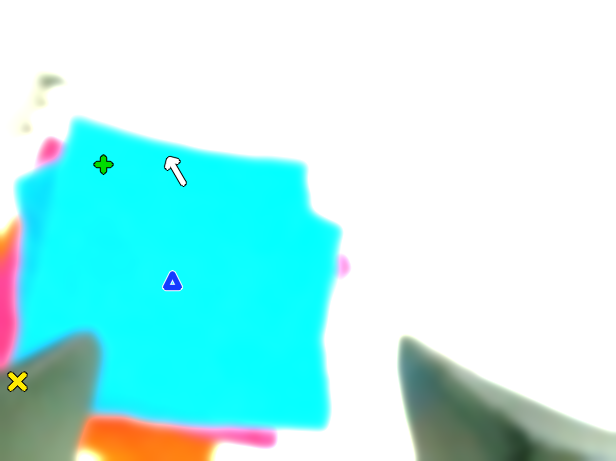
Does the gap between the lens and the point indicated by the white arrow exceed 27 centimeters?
Yes.
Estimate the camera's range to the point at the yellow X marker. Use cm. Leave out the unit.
9.7
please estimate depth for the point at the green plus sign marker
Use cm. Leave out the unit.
38.8
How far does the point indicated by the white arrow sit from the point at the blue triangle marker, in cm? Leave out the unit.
10.8
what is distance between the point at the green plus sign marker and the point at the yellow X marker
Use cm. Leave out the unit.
31.8
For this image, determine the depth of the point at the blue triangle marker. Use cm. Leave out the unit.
35.9
